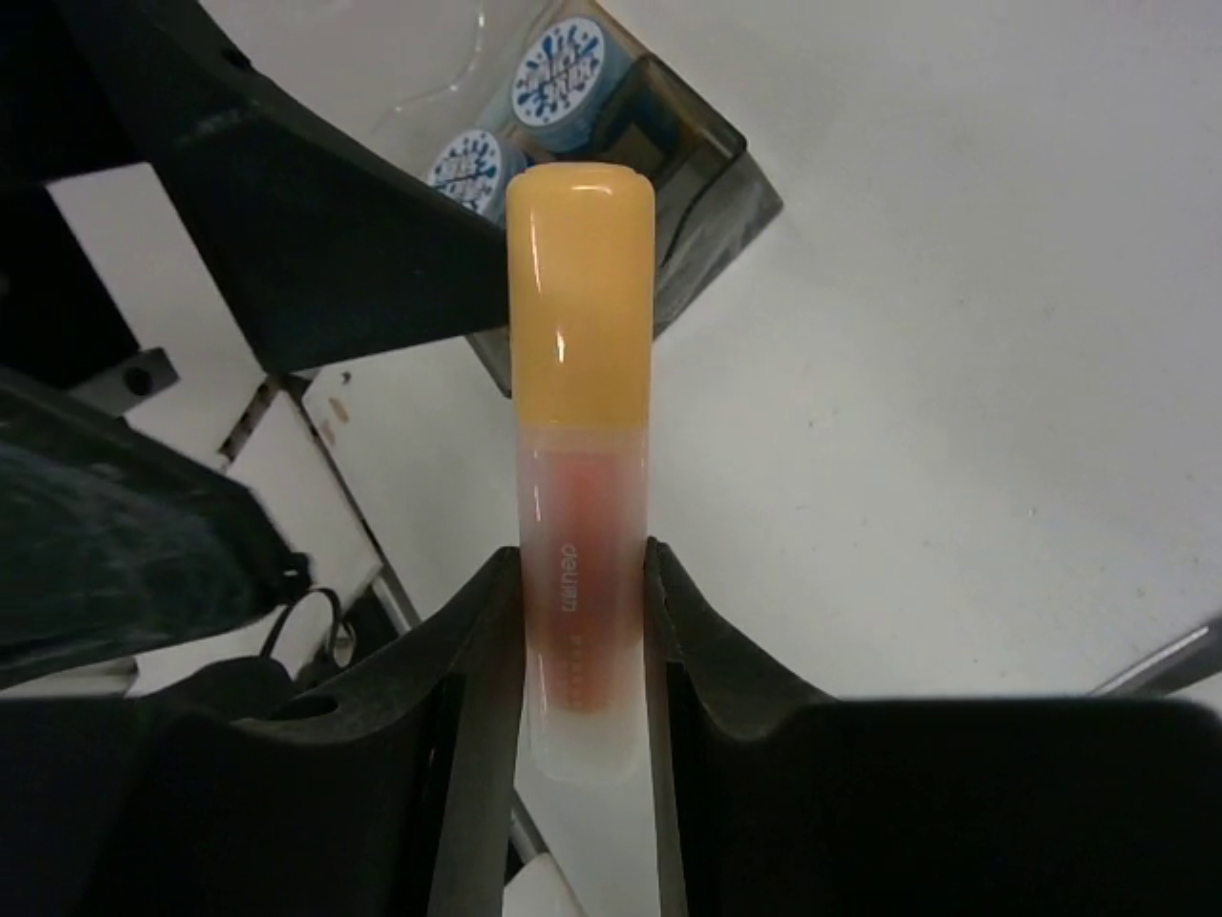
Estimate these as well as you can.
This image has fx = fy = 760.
[INFO] proximity winner the blue-and-white roll near (575,65) vs the orange-pink highlighter near (579,220): The orange-pink highlighter.
[INFO] breadth of the orange-pink highlighter near (579,220): 0.9 in.
